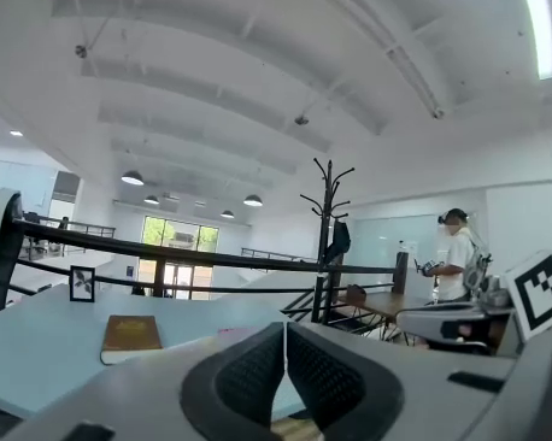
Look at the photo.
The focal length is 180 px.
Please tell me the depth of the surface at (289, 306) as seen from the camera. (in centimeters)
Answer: approximately 293.7 centimeters
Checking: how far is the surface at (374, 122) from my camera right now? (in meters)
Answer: approximately 2.954 meters
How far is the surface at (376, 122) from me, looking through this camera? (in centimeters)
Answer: approximately 296.1 centimeters
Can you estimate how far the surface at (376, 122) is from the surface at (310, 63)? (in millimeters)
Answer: approximately 1698 millimeters
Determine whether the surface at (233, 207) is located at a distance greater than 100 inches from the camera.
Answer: yes
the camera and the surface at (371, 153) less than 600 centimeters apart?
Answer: yes
